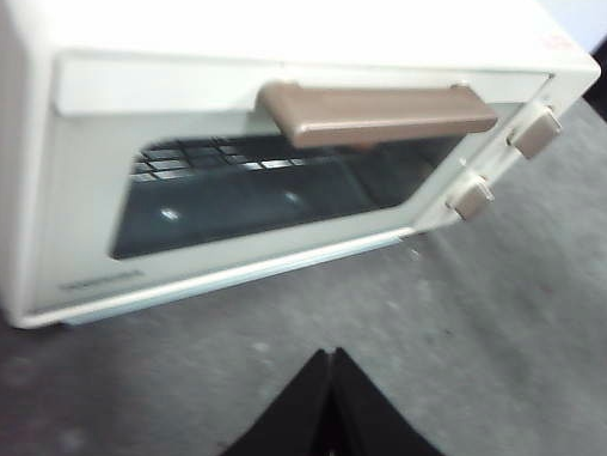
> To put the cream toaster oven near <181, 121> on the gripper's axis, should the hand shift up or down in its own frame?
up
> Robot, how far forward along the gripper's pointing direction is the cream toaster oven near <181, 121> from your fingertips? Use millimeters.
107 millimeters
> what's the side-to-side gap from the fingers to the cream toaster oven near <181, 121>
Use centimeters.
5.9 centimeters left
